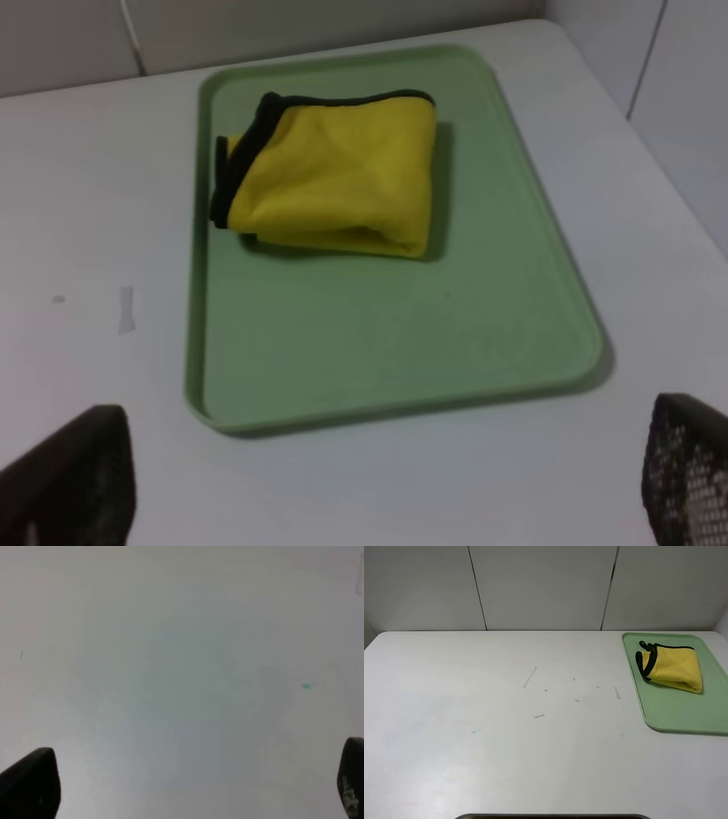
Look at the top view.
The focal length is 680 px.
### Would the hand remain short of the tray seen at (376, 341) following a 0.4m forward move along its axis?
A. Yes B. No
B. No

